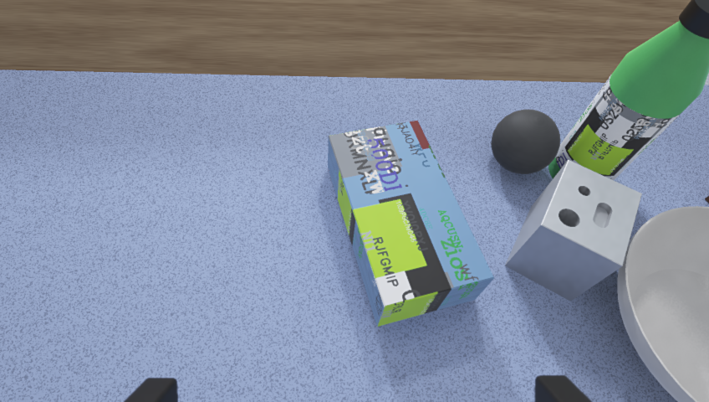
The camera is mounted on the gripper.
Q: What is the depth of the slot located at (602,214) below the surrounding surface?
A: ~0.5 cm
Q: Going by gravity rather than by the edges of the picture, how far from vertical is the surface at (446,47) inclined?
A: ~0°
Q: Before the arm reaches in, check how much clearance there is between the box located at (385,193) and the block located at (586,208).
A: ~3.6 cm
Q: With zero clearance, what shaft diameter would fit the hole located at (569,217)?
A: ~1.4 cm
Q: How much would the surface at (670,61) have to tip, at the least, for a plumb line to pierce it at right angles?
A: ~67°
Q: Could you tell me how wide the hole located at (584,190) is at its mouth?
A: ~0.9 cm
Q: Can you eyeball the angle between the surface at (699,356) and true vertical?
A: ~90°
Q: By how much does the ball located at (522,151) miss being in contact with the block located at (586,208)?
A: ~2.2 cm
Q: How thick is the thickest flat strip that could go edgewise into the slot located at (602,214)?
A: ~1.0 cm
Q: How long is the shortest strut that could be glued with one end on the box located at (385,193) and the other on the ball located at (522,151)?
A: ~6.4 cm
